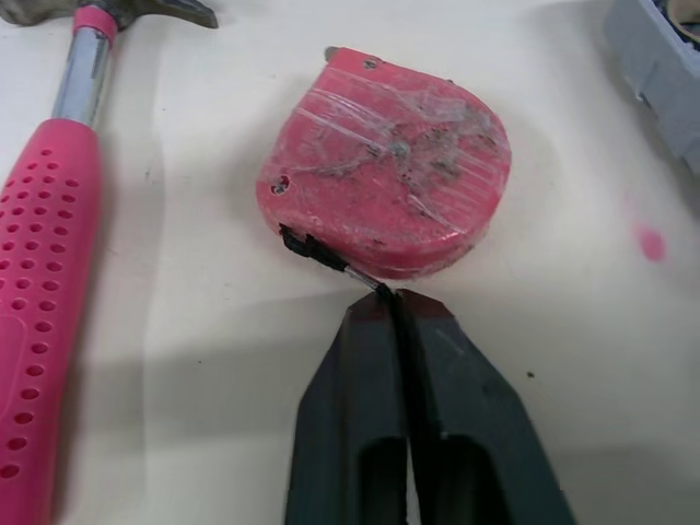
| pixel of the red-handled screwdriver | No red-handled screwdriver visible |
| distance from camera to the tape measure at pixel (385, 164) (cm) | 9.8 |
